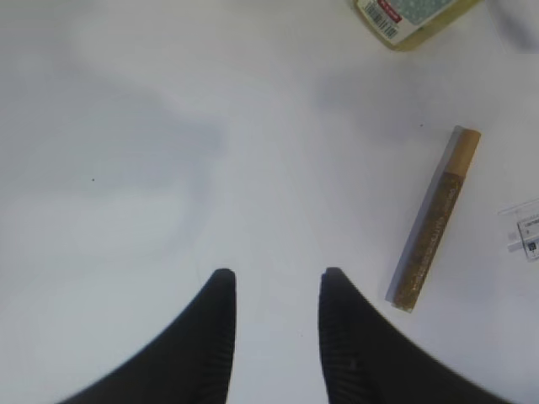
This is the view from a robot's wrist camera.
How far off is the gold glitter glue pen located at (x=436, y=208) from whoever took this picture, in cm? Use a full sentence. The gold glitter glue pen located at (x=436, y=208) lies at roughly 28.0 cm from the camera.
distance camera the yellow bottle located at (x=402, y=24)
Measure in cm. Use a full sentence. The camera is separated from the yellow bottle located at (x=402, y=24) by 24.6 cm.
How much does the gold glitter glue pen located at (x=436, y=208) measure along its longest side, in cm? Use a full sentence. The estimated length of the gold glitter glue pen located at (x=436, y=208) is 12.9 cm.
